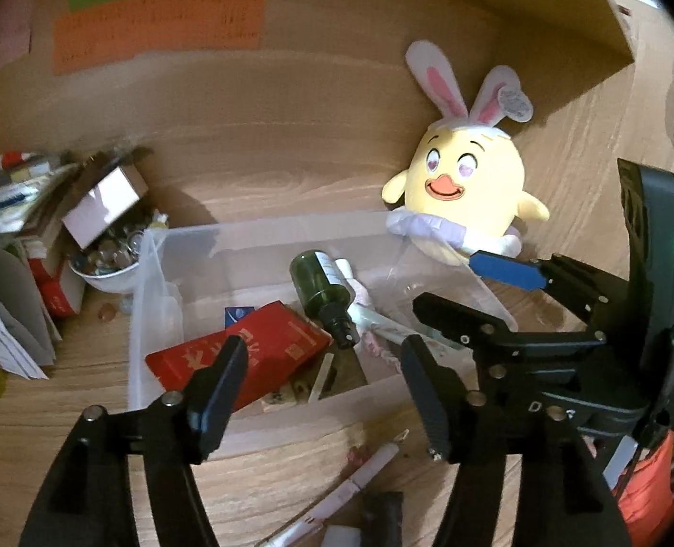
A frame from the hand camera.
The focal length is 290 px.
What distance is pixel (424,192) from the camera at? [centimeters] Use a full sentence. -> The depth of pixel (424,192) is 31.6 centimetres.
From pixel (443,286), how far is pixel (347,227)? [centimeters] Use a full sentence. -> Measured in 3D, the distance from pixel (443,286) to pixel (347,227) is 10.8 centimetres.
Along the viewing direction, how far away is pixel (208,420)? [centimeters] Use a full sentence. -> Seen from the camera, pixel (208,420) lies at a depth of 7.1 centimetres.
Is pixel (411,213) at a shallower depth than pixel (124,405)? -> no
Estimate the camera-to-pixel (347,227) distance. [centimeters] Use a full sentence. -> The camera is separated from pixel (347,227) by 27.1 centimetres.
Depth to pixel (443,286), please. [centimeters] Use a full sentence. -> From the lens, pixel (443,286) is about 26.8 centimetres away.
